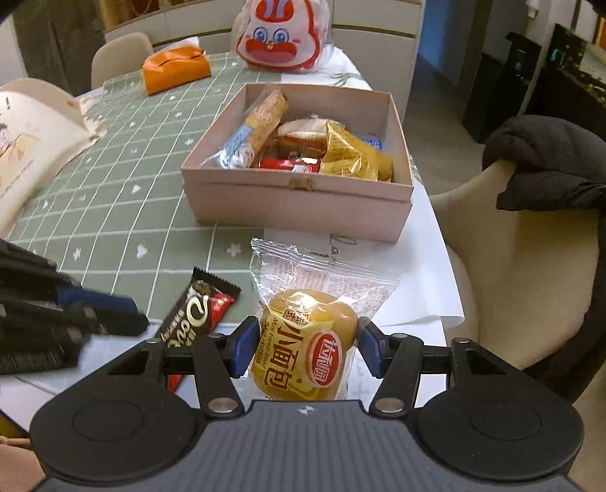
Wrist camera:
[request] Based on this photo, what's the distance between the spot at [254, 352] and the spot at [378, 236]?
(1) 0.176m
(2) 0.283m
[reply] 1
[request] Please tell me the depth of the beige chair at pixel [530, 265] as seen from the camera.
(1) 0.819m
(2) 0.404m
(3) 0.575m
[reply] 2
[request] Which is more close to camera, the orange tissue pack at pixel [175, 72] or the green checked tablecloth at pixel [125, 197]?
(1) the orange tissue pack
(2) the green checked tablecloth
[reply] 2
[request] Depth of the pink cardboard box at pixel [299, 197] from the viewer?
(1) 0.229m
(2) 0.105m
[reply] 1
